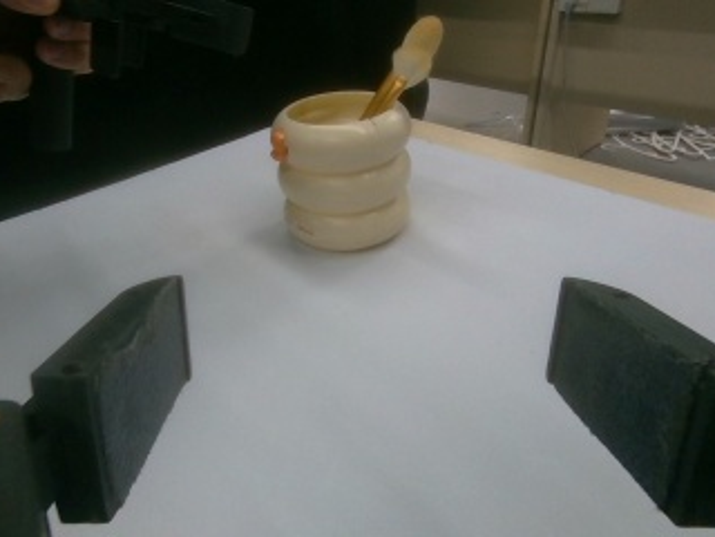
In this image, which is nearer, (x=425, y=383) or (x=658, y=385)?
(x=658, y=385)

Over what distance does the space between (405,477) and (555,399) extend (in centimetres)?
9.0

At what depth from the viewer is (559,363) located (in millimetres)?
106

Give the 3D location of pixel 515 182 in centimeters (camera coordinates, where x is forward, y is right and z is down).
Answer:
(45.4, 14.3, -7.9)

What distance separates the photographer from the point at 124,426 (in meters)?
0.070

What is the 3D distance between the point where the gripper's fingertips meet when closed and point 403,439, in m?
0.149

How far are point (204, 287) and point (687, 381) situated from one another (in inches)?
12.48

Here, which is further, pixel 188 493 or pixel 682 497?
pixel 188 493

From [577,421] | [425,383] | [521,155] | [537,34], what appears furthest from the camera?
[537,34]

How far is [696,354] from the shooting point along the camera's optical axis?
0.073 metres

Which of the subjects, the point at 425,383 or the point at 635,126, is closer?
the point at 425,383

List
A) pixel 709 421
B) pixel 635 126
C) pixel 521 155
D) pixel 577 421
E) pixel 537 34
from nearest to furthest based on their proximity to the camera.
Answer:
pixel 709 421 → pixel 577 421 → pixel 521 155 → pixel 537 34 → pixel 635 126

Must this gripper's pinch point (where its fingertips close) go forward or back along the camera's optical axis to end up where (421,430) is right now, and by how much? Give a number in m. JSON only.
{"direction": "forward", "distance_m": 0.129}

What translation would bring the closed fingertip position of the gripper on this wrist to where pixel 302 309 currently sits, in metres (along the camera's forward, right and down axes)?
(0.208, -0.037, 0.021)

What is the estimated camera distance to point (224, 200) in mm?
456

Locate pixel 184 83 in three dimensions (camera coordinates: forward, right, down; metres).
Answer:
(0.785, -0.288, -0.306)

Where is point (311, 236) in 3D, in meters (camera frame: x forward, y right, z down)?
(0.366, -0.035, -0.024)

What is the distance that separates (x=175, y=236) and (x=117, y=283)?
7.0 centimetres

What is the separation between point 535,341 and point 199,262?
24.4 centimetres

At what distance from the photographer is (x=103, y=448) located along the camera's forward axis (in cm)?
6.4

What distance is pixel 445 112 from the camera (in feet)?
8.119

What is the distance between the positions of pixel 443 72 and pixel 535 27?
376 mm

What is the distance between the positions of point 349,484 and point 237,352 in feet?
0.361

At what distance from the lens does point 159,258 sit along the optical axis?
0.379m

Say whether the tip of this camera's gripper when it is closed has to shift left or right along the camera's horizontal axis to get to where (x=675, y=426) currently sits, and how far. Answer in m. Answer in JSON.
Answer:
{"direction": "right", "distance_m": 0.045}

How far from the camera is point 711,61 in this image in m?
1.348

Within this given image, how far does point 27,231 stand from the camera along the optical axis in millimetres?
424
